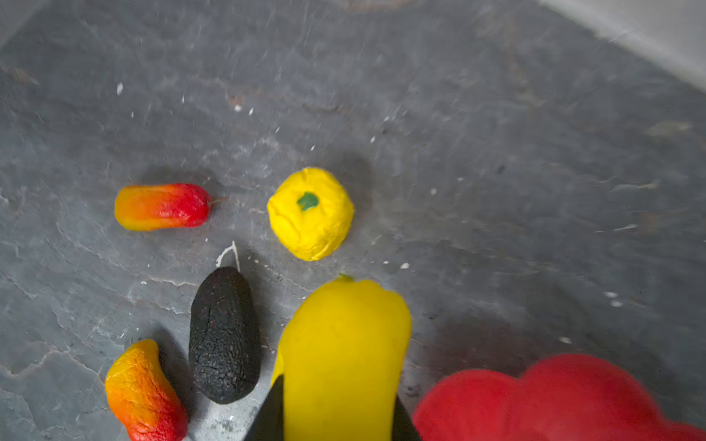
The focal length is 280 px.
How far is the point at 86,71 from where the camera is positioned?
28.5 cm

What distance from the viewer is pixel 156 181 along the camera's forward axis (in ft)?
0.858

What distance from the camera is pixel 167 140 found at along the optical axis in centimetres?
27.0

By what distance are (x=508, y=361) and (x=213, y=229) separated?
0.892ft

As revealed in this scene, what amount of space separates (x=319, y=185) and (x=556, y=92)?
253mm

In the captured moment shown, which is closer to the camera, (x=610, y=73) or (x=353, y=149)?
(x=353, y=149)

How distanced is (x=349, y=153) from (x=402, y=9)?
0.521ft

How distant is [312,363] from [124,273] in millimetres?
255

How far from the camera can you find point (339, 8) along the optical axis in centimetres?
30.0

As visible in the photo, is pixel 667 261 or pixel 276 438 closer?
pixel 276 438

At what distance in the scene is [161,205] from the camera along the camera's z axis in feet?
0.731

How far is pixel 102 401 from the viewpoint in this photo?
227 mm

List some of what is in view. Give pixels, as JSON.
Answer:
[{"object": "long yellow fruit", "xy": [344, 336]}]

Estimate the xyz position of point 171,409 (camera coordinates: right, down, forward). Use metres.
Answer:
(-0.140, 0.136, 0.211)

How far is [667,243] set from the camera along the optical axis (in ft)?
0.844

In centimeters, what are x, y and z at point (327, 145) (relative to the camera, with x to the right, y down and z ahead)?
(-2.5, -6.7, 27.0)

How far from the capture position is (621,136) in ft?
0.906

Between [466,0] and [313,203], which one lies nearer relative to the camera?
[313,203]
